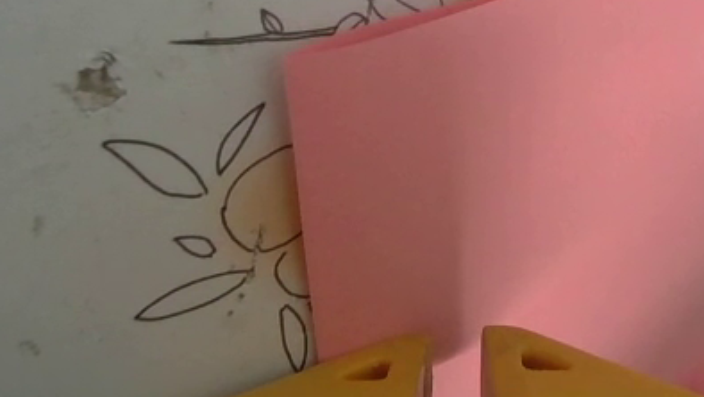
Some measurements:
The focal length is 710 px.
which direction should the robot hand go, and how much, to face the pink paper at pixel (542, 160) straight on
Needs 0.011m right and 0.025m up to point at the pink paper.

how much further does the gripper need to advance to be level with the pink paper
The pink paper is 0.011m ahead.

